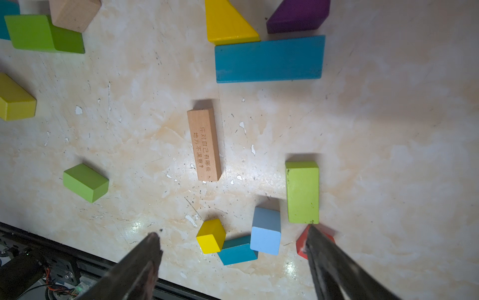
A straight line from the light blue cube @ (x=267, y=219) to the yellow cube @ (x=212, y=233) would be 6.8 cm long.
